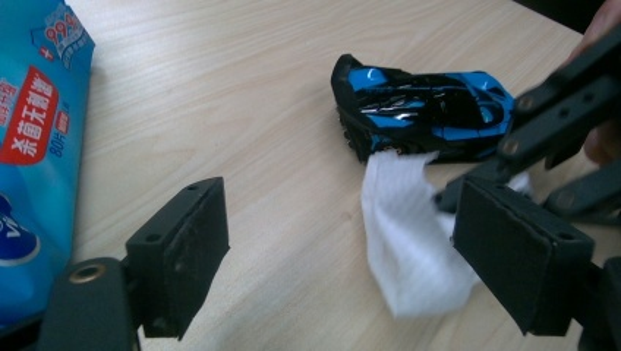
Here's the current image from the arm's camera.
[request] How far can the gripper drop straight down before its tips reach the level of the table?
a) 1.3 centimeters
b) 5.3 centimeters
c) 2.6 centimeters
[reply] b) 5.3 centimeters
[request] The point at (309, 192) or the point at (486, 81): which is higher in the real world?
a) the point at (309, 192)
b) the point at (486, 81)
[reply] b) the point at (486, 81)
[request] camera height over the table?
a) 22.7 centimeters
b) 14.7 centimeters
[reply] b) 14.7 centimeters
